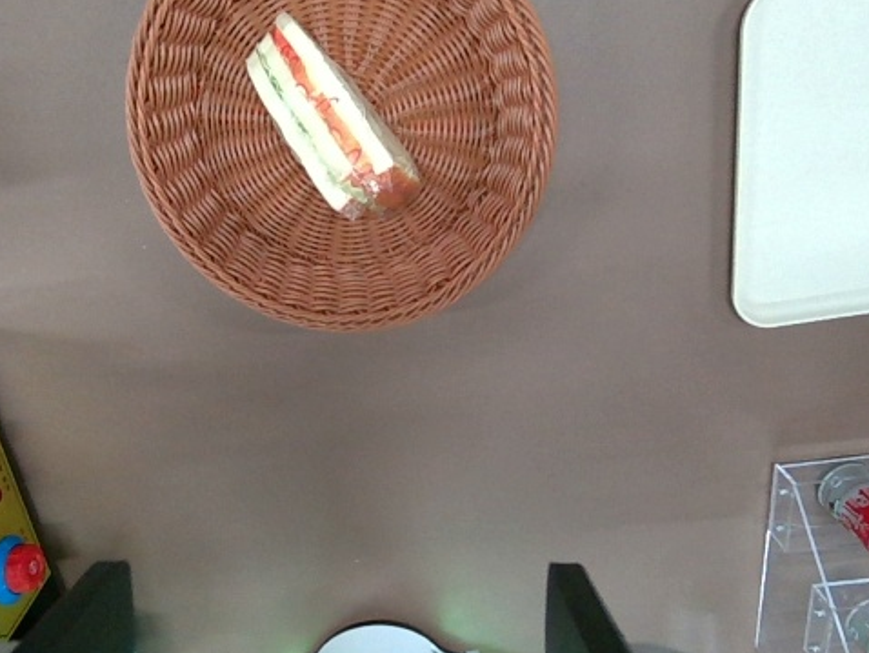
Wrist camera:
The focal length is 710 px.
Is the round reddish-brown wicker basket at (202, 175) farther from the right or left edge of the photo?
right
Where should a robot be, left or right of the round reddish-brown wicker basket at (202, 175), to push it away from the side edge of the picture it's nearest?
left
